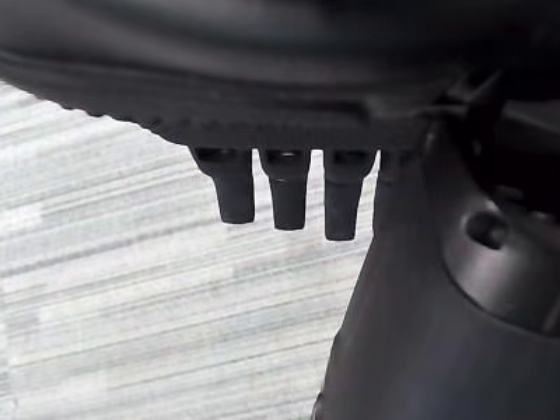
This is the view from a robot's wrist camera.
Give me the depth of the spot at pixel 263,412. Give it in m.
0.60

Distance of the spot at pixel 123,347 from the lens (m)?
0.67

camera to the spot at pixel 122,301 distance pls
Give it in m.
0.69

